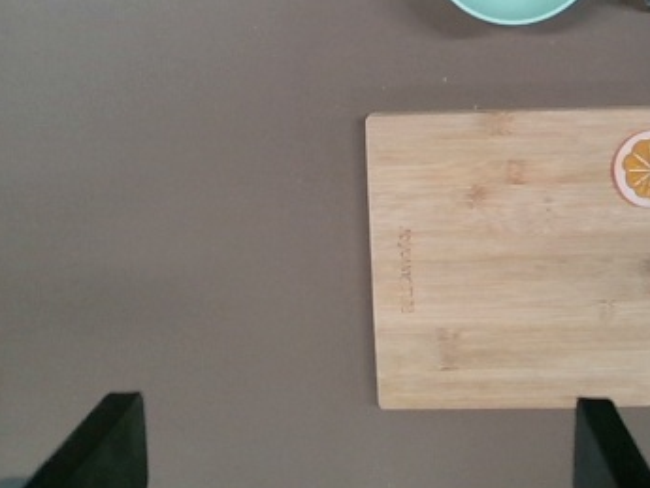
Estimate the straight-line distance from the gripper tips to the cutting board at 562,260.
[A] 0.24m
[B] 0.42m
B
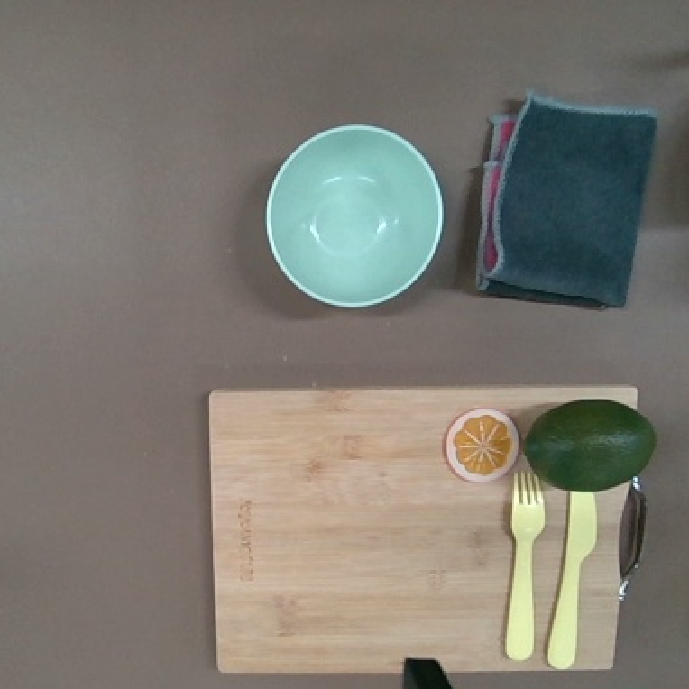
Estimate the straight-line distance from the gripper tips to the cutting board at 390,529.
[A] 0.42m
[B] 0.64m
A
